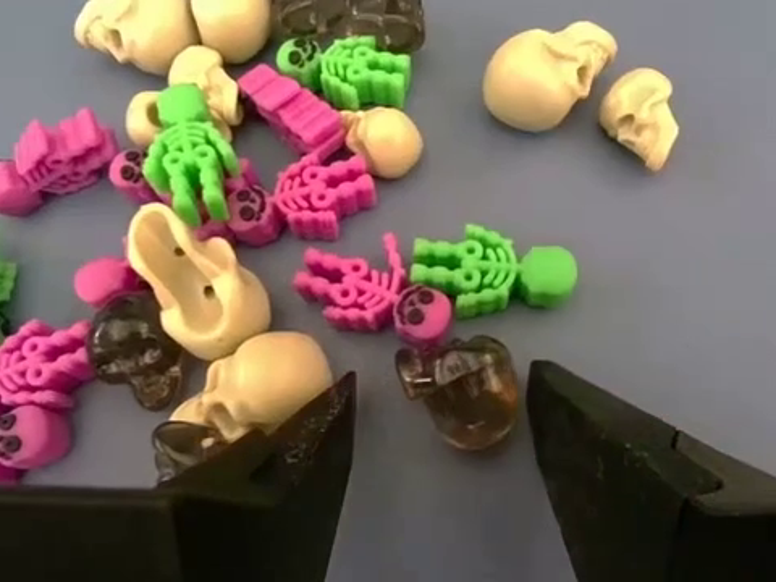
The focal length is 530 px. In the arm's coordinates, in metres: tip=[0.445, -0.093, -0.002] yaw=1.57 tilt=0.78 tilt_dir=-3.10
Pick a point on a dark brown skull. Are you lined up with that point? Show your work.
Dark brown skull: pixel (458, 390)
Where the gripper would land if lowered vertically: (431, 388)
Gap right in the picture ≈ 0.004 m
Gap up in the picture ≈ -0.004 m
Picture right, in the arm's axes = (cos(yaw), sin(yaw)) = (cos(1.57), sin(1.57)) = (0.001, 1.000)
Picture up, in the arm's axes = (-sin(yaw), cos(yaw)) = (-1.000, 0.001)
Move = gap right * picture right + gap up * picture up = 0.004 * (0.001, 1.000) + (-0.004) * (-1.000, 0.001) = (0.004, 0.004) m
Target = tip + move = (0.445, -0.093) + (0.004, 0.004) = (0.449, -0.089) m
Length of the move = sqrt(0.004^2 + 0.004^2) = 0.006 m
Lined up (within 0.02 m)? 0.006 < 0.02, so yes
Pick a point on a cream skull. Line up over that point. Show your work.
Cream skull: pixel (257, 385)
Where the gripper would land if lowered vertically: (431, 388)
Gap right in the picture ≈ -0.033 m
Gap up in the picture ≈ -0.003 m
Picture right, in the arm's axes = (cos(yaw), sin(yaw)) = (cos(1.57), sin(1.57)) = (0.001, 1.000)
Picture up, in the arm's axes = (-sin(yaw), cos(yaw)) = (-1.000, 0.001)
Move = gap right * picture right + gap up * picture up = -0.033 * (0.001, 1.000) + (-0.003) * (-1.000, 0.001) = (0.003, -0.033) m
Target = tip + move = (0.445, -0.093) + (0.003, -0.033) = (0.448, -0.126) m
Length of the move = sqrt(0.003^2 + (-0.033)^2) = 0.033 m
Lined up before the move (within 0.02 m)? 0.033 >= 0.02, so no
